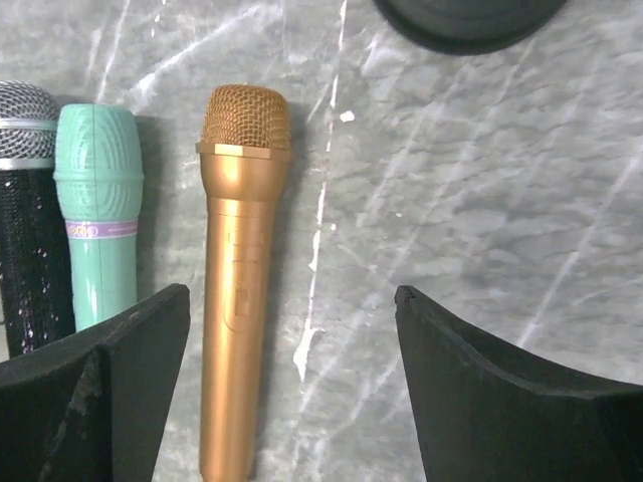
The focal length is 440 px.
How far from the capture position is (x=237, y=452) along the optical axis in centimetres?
23.9

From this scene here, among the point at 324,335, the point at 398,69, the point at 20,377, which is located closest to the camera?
the point at 20,377

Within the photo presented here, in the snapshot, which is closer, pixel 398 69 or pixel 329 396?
pixel 398 69

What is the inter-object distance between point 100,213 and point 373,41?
17.0 centimetres

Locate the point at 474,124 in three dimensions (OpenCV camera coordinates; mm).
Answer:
(80, -61, 230)

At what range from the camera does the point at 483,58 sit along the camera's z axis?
22.6cm

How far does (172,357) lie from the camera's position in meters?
0.131

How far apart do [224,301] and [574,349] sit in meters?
0.186

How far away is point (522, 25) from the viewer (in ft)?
0.699

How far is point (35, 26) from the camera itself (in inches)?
10.19

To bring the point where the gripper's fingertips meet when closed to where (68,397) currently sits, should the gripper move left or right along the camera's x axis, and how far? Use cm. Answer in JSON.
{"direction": "left", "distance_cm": 3.4}

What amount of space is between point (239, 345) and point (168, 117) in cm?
13.8

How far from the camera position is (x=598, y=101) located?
0.725 ft

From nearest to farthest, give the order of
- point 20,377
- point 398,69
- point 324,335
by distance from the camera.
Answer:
1. point 20,377
2. point 398,69
3. point 324,335

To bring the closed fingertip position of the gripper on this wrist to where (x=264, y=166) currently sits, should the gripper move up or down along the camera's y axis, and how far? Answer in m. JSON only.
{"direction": "up", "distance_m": 0.054}

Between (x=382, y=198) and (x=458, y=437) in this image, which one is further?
(x=382, y=198)

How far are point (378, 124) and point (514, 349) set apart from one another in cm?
17.0

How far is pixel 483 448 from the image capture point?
0.075 m

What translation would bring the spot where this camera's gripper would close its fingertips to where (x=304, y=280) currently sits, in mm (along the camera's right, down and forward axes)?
(1, 5, 102)

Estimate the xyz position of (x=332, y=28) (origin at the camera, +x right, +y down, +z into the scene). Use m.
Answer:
(0.006, -0.115, 0.235)

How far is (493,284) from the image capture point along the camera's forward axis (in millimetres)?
237

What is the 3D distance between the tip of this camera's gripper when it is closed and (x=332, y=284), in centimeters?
10.2

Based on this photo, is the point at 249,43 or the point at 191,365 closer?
the point at 249,43

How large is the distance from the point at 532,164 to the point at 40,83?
29.2 centimetres

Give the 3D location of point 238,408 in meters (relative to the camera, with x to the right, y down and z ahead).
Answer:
(-0.045, 0.091, 0.235)

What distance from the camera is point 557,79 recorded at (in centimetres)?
22.2

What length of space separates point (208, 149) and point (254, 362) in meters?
0.115
